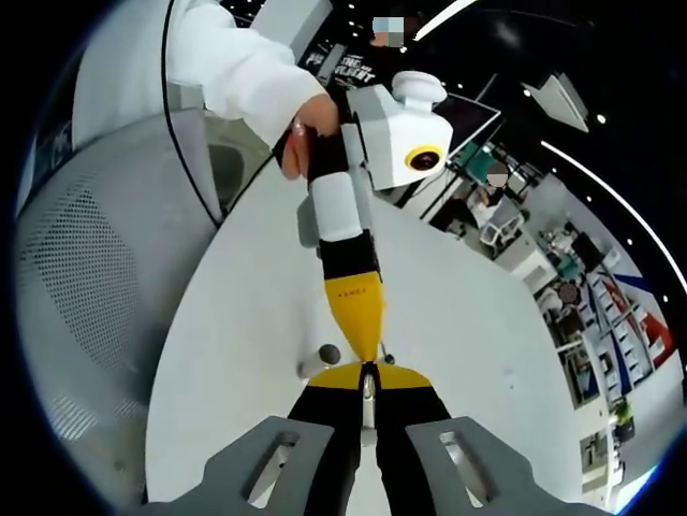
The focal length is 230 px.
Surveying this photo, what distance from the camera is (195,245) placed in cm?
24.4

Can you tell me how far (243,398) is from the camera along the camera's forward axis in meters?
0.165

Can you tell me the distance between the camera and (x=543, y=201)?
142.97 inches

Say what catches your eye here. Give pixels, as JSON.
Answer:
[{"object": "thin cotter pin", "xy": [367, 396]}]

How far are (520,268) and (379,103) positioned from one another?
3568mm

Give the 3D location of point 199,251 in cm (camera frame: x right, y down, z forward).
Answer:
(-20.7, -1.6, 24.8)

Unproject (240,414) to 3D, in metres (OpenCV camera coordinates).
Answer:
(-0.104, 0.136, 0.153)

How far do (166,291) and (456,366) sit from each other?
0.428 metres

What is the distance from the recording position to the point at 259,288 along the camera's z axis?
252 mm

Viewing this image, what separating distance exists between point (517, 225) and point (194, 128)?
3.795m

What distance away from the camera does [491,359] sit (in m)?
0.380

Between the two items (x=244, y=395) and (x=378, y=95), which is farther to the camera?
(x=244, y=395)

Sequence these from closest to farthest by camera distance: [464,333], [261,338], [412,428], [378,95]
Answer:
1. [412,428]
2. [378,95]
3. [261,338]
4. [464,333]

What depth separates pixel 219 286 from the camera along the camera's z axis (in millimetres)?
225

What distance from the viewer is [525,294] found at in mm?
785

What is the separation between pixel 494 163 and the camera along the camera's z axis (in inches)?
58.71

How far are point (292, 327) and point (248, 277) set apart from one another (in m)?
0.081

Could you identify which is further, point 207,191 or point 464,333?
point 464,333
